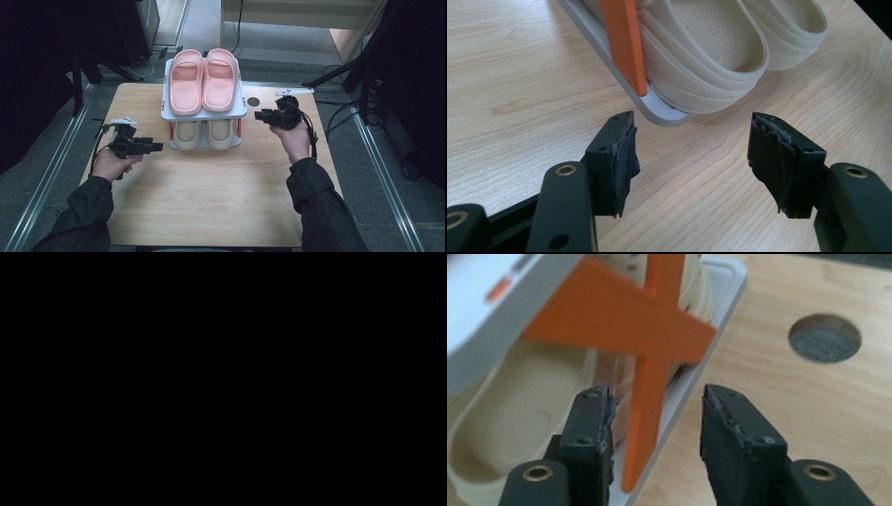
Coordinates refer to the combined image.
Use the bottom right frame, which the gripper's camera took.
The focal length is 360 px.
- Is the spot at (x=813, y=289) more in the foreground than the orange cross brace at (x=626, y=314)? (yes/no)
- No
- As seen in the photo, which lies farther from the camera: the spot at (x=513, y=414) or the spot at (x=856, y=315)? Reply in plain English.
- The farther one is the spot at (x=856, y=315).
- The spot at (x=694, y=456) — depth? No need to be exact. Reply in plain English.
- Looks like 0.24 m.
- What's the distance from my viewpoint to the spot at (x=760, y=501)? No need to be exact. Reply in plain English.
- Approximately 0.08 m.
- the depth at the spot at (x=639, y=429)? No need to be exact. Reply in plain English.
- Roughly 0.20 m.
